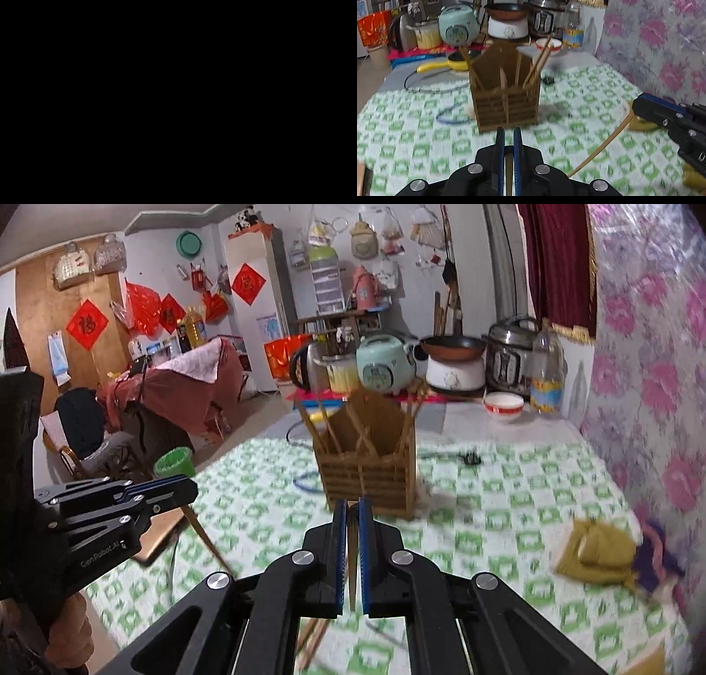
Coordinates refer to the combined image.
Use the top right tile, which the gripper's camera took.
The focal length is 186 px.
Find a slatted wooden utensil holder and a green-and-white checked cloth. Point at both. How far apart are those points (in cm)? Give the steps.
Slatted wooden utensil holder: at (506, 107), depth ≈ 40.2 cm
Green-and-white checked cloth: at (584, 98), depth ≈ 52.5 cm
Gap across the image ≈ 22.9 cm
Depth gap = 52.5 - 40.2 = 12.3 cm
Distance = sqrt(gap across the image^2 + depth gap^2) = sqrt(22.9^2 + 12.3^2) = 26.0 cm
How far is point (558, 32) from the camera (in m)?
0.987
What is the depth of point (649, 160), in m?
0.303
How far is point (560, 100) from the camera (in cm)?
52.8
